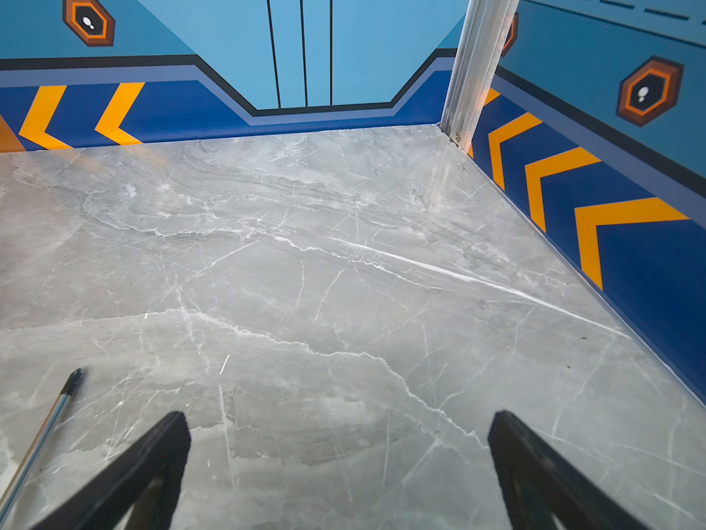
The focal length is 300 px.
z offset the spot at x=597, y=112 from the spot at x=203, y=299 - 7 centimetres
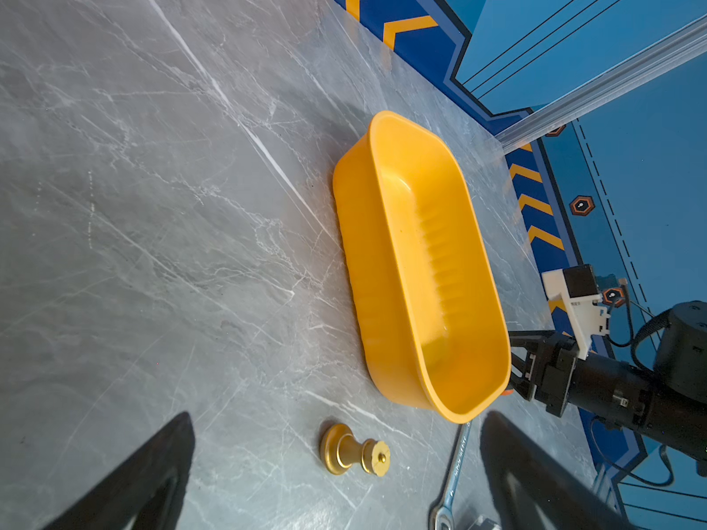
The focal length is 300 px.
z offset the spot at x=631, y=292 from the spot at x=489, y=292 - 33 centimetres
